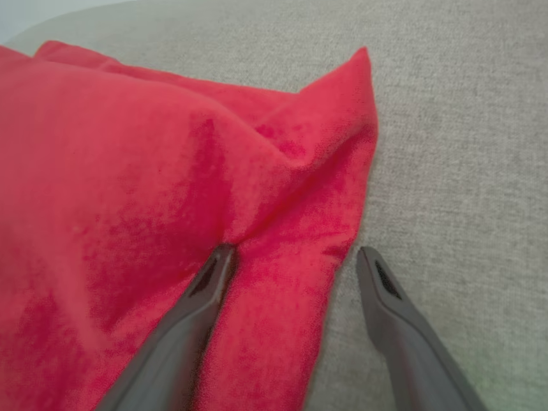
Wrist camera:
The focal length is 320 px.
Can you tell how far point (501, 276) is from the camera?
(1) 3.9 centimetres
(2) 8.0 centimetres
(2)
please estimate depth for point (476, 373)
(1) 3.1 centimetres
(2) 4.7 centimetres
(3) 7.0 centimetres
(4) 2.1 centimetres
(3)
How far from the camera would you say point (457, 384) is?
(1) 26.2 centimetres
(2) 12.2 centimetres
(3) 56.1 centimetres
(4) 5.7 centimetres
(4)
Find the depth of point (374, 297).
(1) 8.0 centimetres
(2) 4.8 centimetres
(1)
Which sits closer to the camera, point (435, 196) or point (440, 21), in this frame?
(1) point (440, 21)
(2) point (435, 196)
(2)
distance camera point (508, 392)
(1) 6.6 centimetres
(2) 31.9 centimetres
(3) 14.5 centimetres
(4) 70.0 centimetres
(1)
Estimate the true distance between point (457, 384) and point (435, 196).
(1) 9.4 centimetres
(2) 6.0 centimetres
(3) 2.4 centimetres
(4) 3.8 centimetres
(2)
